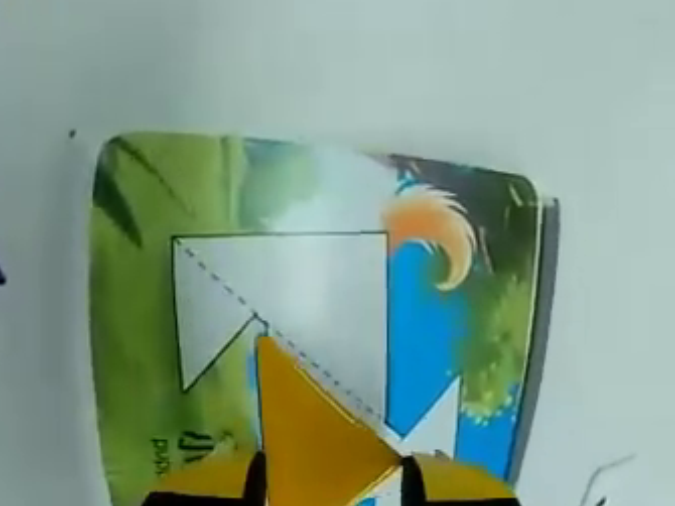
Operator: Find how much deeper the point at (528, 416) is than the point at (252, 246) in this image.
Robot: About 1.3 inches.
Operator: Could you figure out which of the point at (309, 291) and the point at (665, 47) is farther away?
Robot: That would be the point at (665, 47).
Operator: Let me check the distance from the point at (422, 134) to the point at (653, 210).
Robot: Close to 6.7 inches.
Operator: How far does the camera sit from the point at (422, 134)?
Robot: It's roughly 6.0 inches from the lens.
